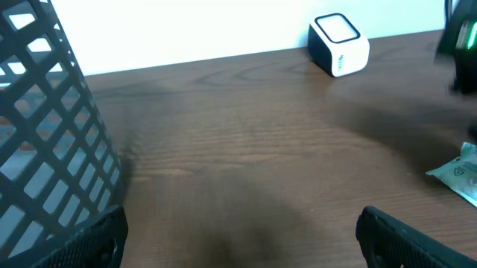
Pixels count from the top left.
[INFO] the small greenish packet fingertip range: 33.3 centimetres
